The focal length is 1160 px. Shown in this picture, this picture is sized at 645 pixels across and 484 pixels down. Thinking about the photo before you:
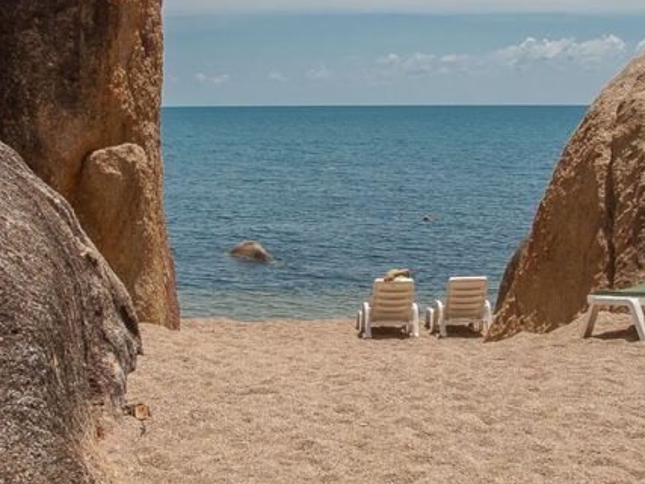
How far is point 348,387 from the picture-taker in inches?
299

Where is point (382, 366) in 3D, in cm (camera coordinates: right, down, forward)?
(45, 92, 859)

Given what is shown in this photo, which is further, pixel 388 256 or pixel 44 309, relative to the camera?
pixel 388 256

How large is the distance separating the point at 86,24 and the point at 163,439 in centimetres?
477

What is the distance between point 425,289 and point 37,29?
14.5 meters

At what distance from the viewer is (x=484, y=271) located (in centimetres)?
2579

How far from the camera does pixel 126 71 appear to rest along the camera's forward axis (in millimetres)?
10392

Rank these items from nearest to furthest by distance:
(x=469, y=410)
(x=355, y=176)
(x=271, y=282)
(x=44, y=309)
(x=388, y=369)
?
1. (x=44, y=309)
2. (x=469, y=410)
3. (x=388, y=369)
4. (x=271, y=282)
5. (x=355, y=176)

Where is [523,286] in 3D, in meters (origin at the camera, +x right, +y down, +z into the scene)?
(2.13, 0.47, 12.21)

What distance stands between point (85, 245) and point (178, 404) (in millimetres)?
1156

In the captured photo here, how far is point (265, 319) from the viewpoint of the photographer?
19.6 meters

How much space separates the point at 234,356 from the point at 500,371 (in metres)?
2.25

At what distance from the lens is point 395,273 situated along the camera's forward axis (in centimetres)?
1485

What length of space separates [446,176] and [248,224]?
2495cm

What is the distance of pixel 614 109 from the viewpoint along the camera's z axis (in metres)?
11.8

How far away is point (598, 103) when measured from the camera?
12149 millimetres

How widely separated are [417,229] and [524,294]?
2223 centimetres

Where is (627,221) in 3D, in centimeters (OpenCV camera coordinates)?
(289, -19, 1084)

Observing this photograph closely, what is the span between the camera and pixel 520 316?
40.1 feet

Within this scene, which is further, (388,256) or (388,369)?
(388,256)

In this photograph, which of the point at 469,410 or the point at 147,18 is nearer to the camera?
the point at 469,410

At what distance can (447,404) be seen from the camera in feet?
23.0

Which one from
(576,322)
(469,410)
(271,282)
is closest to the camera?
(469,410)
